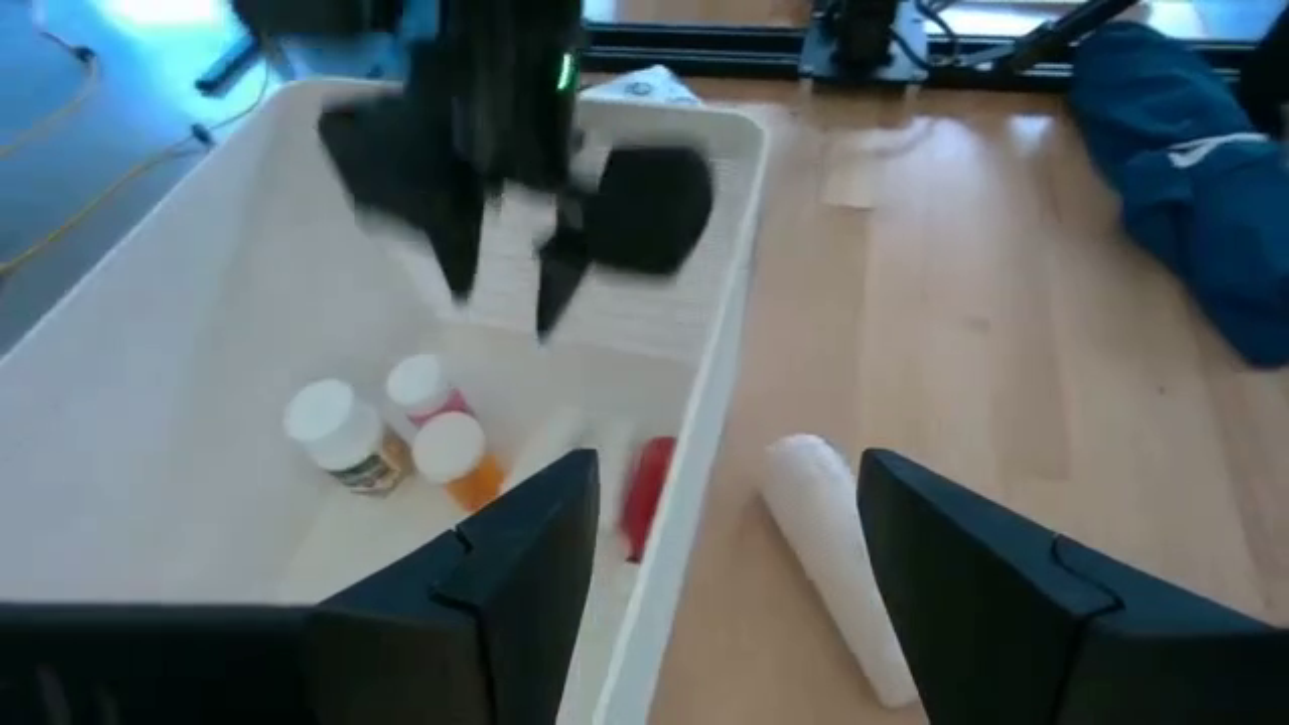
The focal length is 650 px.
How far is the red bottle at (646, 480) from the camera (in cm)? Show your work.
True size ≈ 7.3 cm
Edges: (628, 541), (660, 437)
Size in pixels = sqrt((660 - 628)^2 + (541 - 437)^2) = 109 px
Depth = focal length * true size / size in pixels = 650 * 7.3 / 109 = 43.5 cm
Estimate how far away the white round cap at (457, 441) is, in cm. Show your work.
True size ≈ 4.6 cm
Edges: (415, 462), (480, 430)
Size in pixels = sqrt((480 - 415)^2 + (462 - 430)^2) = 72 px
Depth = focal length * true size / size in pixels = 650 * 4.6 / 72 = 41.5 cm
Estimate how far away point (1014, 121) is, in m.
0.650
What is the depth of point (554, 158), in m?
0.265
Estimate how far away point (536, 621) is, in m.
0.074
